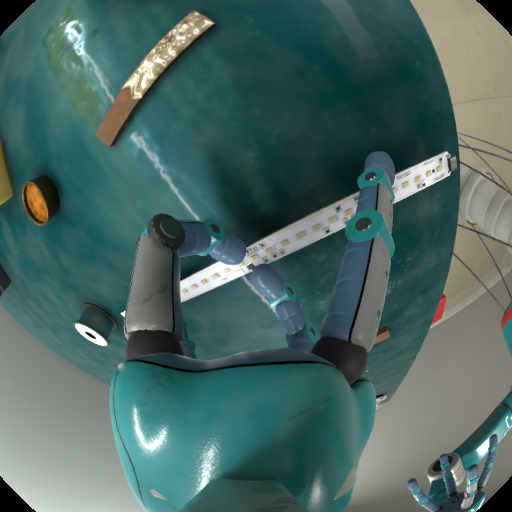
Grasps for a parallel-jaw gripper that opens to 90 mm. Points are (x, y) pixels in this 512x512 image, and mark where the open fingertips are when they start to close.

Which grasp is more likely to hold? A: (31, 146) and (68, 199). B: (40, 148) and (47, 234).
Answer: B

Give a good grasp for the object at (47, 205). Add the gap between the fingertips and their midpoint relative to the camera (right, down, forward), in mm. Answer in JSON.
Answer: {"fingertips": [[32, 164], [58, 228]], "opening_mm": 62, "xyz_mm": [-172, -48, 95]}

